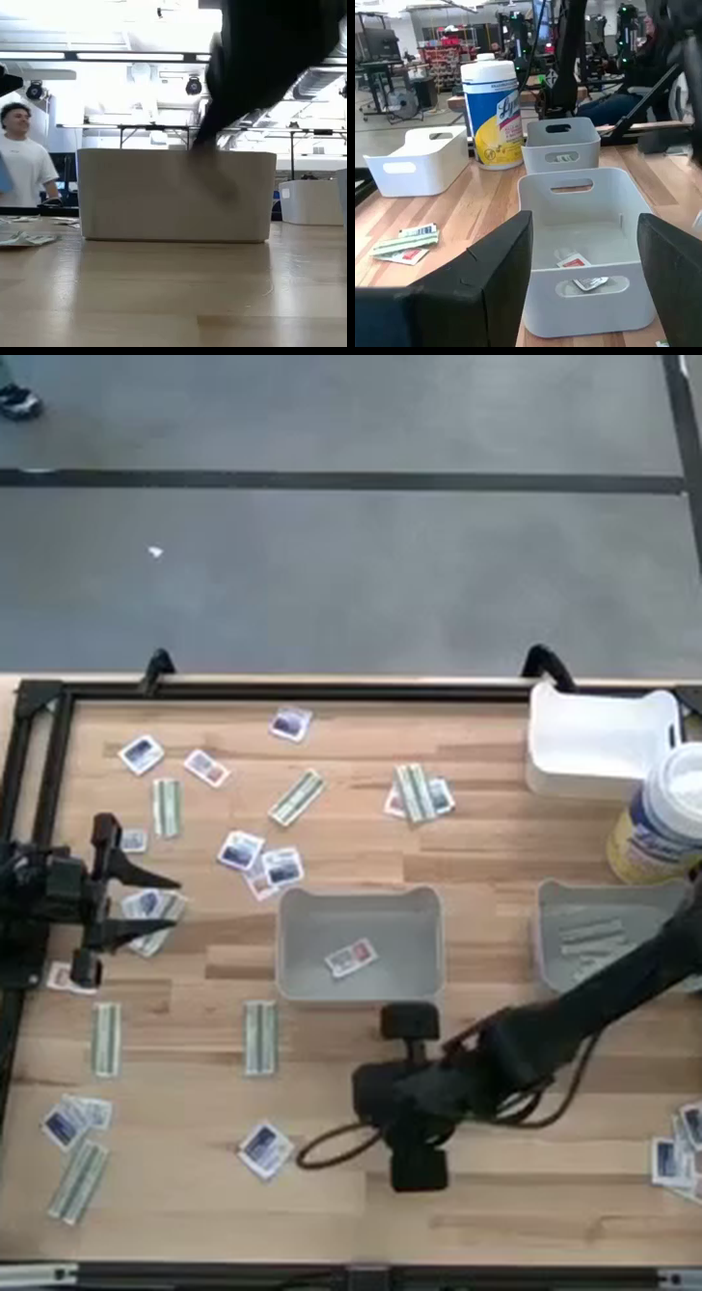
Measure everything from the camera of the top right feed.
Q: The grey tray at pixel 584,240: nearer than 200 millimetres to the end effector's fingertips?
A: Yes B: No
A: B
